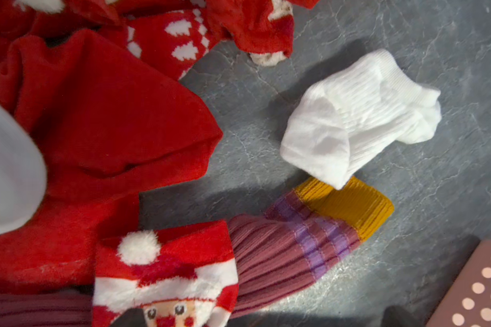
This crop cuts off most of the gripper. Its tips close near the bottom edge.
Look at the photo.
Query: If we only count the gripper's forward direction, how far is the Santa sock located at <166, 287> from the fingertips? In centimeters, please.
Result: 4.8cm
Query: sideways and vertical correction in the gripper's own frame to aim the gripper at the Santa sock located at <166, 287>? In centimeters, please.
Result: 5.3cm left and 3.8cm down
